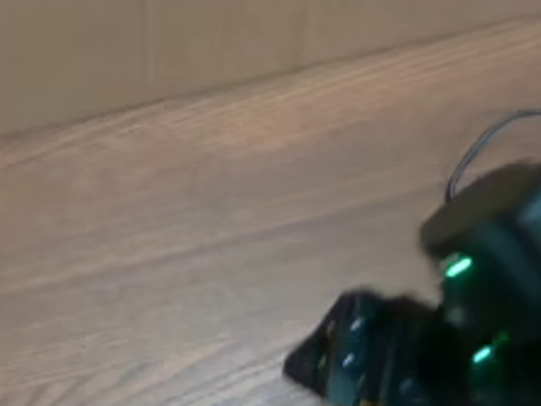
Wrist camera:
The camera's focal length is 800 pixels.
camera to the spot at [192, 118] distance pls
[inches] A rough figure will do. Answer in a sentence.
The estimated depth of the spot at [192, 118] from the camera is 30in.
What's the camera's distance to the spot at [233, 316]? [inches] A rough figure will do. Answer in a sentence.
The estimated depth of the spot at [233, 316] from the camera is 26in.
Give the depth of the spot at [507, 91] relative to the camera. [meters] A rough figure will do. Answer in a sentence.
Measured from the camera, the spot at [507, 91] is 0.81m away.
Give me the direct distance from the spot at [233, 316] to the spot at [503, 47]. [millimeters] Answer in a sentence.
A straight line from the spot at [233, 316] to the spot at [503, 47] would be 387mm long.
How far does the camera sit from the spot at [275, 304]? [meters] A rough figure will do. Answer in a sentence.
The spot at [275, 304] has a depth from the camera of 0.66m.
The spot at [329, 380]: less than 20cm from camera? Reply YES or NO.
NO
